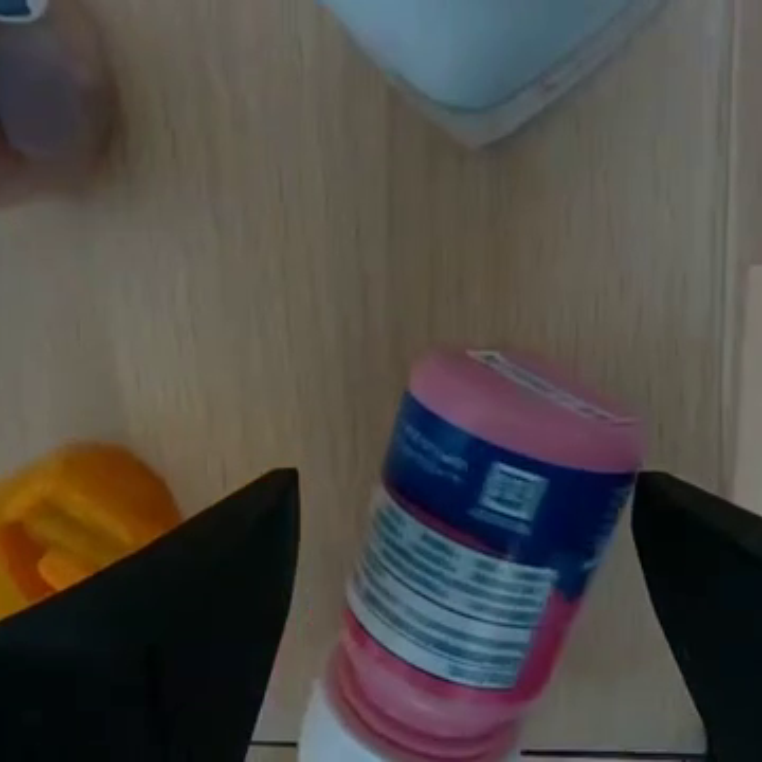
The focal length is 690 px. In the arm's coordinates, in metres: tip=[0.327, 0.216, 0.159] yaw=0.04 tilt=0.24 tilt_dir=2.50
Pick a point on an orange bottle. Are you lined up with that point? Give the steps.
Orange bottle: at (34, 528)
Where the gripper would land: (482, 507)
Offset right in the image ≈ -0.078 m
Offset up in the image ≈ -0.007 m
Image right, in the arm's axes = (cos(yaw), sin(yaw)) = (cos(0.04), sin(0.04)) = (0.999, 0.040)
Image up, in the arm's axes = (-sin(yaw), cos(yaw)) = (-0.040, 0.999)
Move = offset right × image right + offset up × image up = -0.078 × (0.999, 0.040) + (-0.007) × (-0.040, 0.999) = (-0.078, -0.010) m
New position = tip + move = (0.327, 0.216) + (-0.078, -0.010) = (0.249, 0.206) m
Length of the move = √((-0.078)² + (-0.010)²) = 0.079 m
Lined up (within 0.02 m)? 0.079 ≥ 0.02, so no
